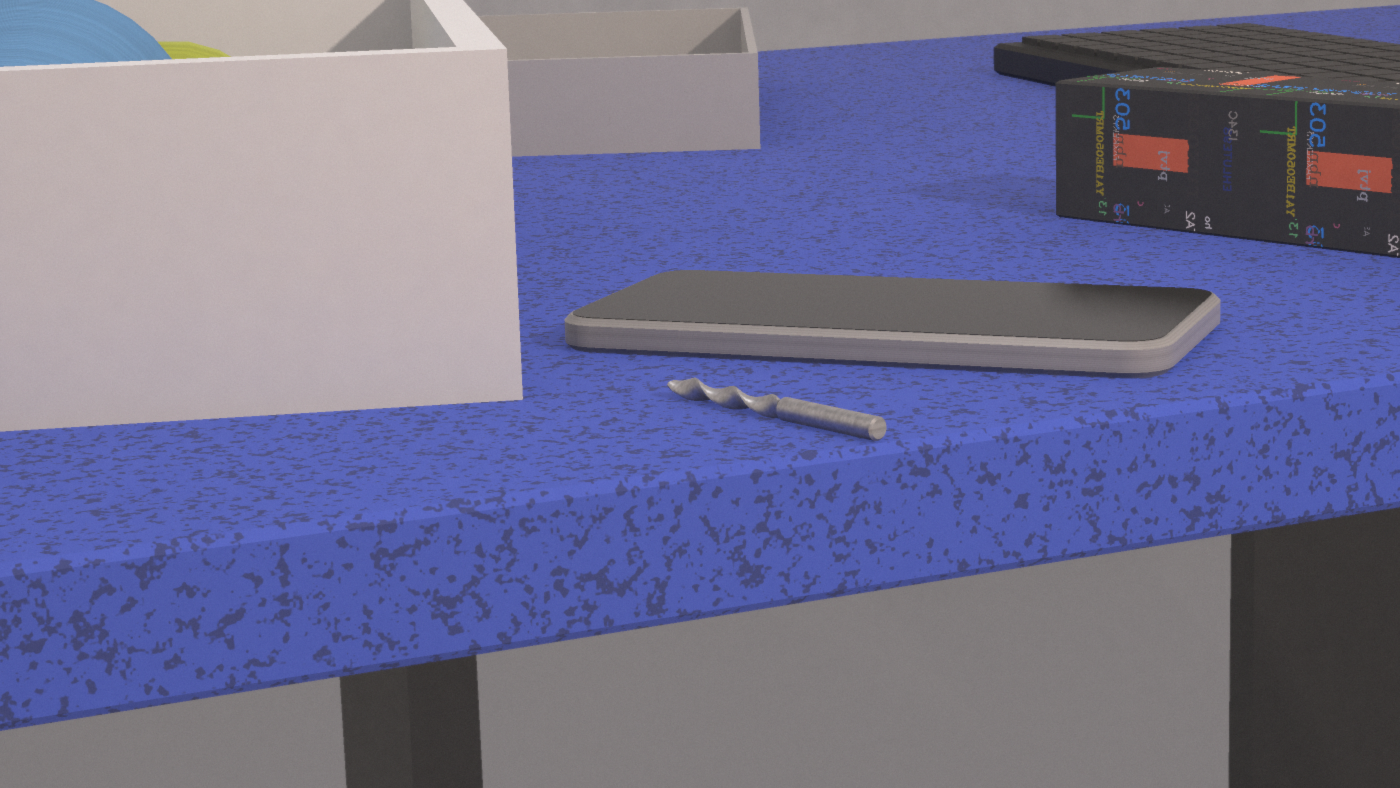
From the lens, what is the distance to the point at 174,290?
0.578 m

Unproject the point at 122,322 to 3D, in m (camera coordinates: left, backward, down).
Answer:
(0.121, -0.578, -0.015)

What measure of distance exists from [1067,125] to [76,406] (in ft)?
1.118

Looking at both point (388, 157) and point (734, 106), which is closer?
point (388, 157)

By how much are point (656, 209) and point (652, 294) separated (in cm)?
19.6

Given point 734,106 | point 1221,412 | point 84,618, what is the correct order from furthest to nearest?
point 734,106 → point 1221,412 → point 84,618

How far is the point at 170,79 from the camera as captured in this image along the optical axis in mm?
569

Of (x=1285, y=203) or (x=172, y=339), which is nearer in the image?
(x=172, y=339)

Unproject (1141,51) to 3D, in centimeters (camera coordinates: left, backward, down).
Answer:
(-18.1, -113.5, -14.0)

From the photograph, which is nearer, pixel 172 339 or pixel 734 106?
pixel 172 339

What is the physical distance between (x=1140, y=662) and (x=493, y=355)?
2872 millimetres

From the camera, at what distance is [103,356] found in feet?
1.899

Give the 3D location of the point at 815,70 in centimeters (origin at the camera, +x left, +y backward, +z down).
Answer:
(-5.3, -127.1, -14.8)

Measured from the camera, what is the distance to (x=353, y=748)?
2.562 metres

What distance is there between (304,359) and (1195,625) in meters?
3.039

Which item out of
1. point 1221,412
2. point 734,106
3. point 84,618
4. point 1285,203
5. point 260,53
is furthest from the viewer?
point 734,106

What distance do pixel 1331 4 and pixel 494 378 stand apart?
12.462ft

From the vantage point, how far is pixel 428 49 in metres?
0.582

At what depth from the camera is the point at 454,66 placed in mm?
577

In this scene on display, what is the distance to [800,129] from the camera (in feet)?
3.449

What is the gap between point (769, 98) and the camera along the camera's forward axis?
116.1 cm

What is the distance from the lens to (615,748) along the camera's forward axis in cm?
313.7

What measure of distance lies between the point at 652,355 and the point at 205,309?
0.109 metres
